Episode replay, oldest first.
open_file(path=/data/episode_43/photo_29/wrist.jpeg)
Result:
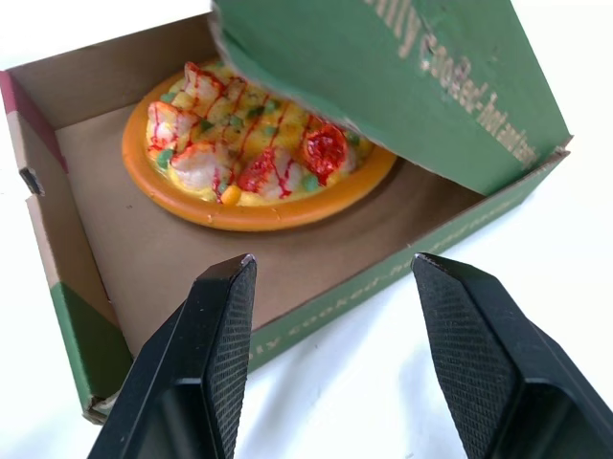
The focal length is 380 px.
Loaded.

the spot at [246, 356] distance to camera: 3.6 inches
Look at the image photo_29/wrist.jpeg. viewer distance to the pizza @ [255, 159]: 7.9 inches
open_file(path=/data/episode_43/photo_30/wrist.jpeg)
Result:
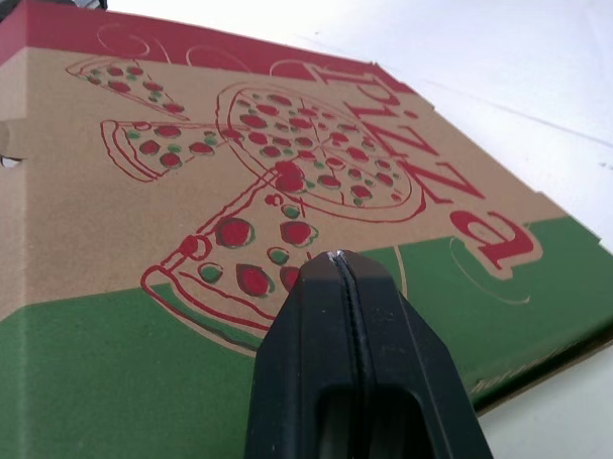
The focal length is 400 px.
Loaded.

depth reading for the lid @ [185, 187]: 4.8 inches
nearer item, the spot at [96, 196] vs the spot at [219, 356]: the spot at [219, 356]
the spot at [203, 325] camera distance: 3.6 inches
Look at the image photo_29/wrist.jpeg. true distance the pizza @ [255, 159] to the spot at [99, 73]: 5.4 inches
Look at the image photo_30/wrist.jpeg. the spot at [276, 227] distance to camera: 4.8 inches
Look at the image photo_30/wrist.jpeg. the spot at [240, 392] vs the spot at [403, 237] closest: the spot at [240, 392]
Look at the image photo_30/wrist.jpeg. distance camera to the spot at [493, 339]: 4.6 inches
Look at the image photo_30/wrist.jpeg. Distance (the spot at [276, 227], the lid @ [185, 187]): 1.2 inches
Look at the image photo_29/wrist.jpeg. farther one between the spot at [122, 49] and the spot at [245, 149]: the spot at [122, 49]
